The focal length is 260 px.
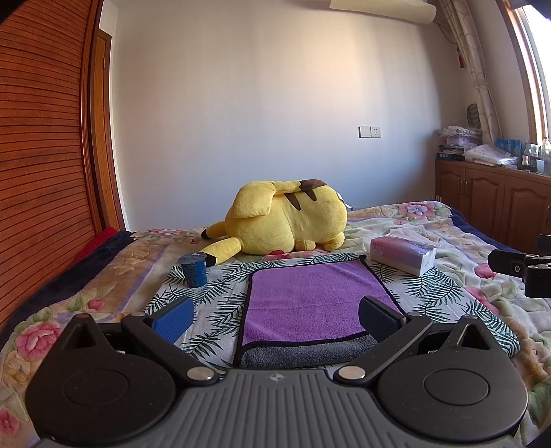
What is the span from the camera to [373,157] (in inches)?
66.23

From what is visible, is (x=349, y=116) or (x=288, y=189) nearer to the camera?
(x=288, y=189)

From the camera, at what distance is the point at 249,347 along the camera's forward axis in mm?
318

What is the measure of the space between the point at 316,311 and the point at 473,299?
1.067ft

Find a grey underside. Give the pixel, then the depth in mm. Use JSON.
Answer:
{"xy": [310, 355], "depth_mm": 318}

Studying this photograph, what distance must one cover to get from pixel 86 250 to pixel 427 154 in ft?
7.083

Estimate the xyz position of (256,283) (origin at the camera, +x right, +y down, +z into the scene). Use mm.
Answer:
(-48, 97, 552)

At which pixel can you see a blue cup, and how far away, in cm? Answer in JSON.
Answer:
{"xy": [194, 270], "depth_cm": 54.4}

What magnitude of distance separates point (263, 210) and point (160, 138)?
4.358 ft

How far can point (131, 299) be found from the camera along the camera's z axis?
52.4cm

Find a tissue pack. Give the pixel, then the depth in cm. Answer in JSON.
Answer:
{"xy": [403, 255], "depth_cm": 54.0}

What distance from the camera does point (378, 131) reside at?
5.325 ft

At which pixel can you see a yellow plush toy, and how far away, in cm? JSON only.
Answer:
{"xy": [286, 220], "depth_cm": 75.5}

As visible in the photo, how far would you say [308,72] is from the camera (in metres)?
1.486

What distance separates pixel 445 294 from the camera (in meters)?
0.431

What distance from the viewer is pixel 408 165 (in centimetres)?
169.8

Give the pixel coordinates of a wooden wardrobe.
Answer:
(41, 172)

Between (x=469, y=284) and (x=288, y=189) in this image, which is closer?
(x=469, y=284)

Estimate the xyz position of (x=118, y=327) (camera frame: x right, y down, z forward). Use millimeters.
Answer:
(-65, 36, 85)

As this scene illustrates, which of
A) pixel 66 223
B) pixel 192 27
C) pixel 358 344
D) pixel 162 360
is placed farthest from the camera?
pixel 192 27

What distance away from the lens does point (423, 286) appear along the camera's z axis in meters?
0.475

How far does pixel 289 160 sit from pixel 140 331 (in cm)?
170.4

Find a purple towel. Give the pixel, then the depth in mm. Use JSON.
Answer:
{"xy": [310, 299], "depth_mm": 472}
